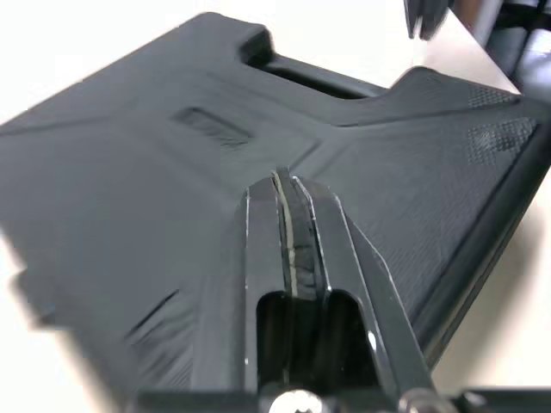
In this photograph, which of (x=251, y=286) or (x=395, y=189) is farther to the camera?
(x=395, y=189)

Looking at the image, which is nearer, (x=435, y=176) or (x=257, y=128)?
(x=435, y=176)

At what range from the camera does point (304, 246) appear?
0.206 ft

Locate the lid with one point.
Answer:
(173, 190)

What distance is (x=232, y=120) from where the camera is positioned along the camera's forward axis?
18.6cm

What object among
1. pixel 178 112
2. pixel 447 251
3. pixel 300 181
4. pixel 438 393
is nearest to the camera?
pixel 438 393

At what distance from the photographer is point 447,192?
14.4 centimetres

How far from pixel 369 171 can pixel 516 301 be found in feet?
0.265

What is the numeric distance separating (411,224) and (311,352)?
8.6cm

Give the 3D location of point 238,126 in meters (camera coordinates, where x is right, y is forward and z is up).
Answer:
(-0.019, 0.182, 0.042)

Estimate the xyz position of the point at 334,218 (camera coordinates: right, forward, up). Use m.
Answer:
(0.012, 0.070, -0.003)

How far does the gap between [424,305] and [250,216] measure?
83 millimetres

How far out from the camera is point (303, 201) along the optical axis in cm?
7.2

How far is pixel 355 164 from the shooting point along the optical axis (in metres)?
0.158

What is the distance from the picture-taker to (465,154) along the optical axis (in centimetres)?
14.7

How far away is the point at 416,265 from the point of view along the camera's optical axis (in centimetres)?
12.5

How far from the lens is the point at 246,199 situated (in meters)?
0.075
